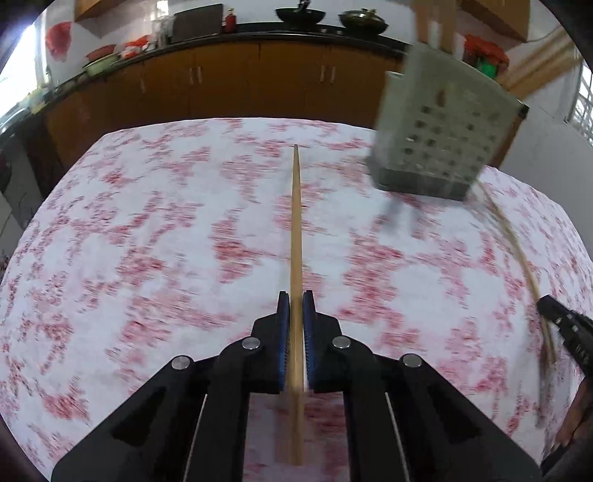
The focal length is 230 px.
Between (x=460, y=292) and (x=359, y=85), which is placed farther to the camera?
(x=359, y=85)

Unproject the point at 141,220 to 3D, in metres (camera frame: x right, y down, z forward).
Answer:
(-0.131, -0.017, 0.162)

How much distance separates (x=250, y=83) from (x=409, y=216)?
1293mm

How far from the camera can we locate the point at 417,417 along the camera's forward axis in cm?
4.1

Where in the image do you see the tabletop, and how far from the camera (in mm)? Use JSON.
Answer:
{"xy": [130, 230], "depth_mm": 155}

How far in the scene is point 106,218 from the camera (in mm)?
162

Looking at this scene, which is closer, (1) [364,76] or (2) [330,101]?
(1) [364,76]

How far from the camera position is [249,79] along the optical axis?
1050 mm

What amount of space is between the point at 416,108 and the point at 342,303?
15.7 cm

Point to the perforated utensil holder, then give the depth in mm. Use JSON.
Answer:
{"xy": [441, 130], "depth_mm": 152}

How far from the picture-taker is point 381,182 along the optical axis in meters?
0.21

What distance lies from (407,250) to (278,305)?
115 millimetres

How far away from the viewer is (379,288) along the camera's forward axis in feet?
0.47

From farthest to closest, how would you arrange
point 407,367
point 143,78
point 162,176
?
point 143,78
point 162,176
point 407,367

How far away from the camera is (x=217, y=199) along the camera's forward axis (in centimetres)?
18.3

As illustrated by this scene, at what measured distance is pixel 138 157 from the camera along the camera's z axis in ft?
0.74

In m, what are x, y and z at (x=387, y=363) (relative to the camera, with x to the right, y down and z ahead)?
(0.033, 0.044, 0.069)

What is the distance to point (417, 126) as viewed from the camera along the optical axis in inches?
6.07

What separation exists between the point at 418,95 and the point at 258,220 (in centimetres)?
16.1
